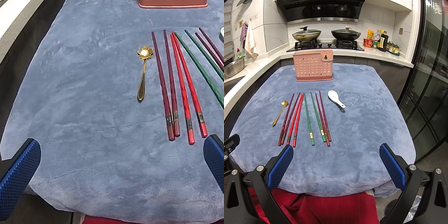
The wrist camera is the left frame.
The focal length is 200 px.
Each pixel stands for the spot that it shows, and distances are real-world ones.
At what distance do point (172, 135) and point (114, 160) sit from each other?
86mm

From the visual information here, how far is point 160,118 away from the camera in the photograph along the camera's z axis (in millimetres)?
290

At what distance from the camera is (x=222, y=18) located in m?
0.396

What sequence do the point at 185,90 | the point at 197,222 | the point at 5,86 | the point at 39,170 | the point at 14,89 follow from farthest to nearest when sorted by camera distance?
the point at 14,89 → the point at 5,86 → the point at 185,90 → the point at 39,170 → the point at 197,222

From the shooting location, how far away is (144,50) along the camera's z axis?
36.2 centimetres

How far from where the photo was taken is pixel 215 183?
225 millimetres

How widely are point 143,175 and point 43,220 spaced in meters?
0.524

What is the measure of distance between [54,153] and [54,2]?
570 mm

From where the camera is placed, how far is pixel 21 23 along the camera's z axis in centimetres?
42.8

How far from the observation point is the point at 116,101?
317mm

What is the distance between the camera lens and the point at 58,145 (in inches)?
11.46

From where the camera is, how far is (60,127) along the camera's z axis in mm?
307

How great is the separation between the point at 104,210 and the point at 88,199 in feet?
0.090

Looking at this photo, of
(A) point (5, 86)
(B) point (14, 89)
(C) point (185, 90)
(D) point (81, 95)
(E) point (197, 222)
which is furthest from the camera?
(B) point (14, 89)

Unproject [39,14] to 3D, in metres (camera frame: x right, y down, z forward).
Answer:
(-0.226, -0.288, 0.530)

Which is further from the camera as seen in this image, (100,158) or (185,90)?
(185,90)

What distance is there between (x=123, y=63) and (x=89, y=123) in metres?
0.131

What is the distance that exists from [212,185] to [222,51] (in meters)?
0.260

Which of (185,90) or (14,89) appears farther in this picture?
(14,89)

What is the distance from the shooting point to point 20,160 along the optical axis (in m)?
0.091

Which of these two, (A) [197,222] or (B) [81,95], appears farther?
(B) [81,95]

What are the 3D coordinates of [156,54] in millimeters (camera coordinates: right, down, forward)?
(84, -107, 358)

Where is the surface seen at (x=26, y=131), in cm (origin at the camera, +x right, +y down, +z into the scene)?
(-14.2, 3.6, 31.2)
